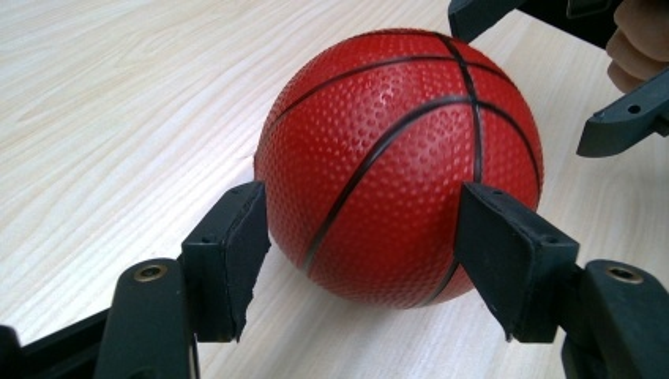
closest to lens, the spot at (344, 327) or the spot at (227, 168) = spot at (344, 327)
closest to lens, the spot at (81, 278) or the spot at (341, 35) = spot at (81, 278)
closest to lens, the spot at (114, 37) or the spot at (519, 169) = spot at (519, 169)
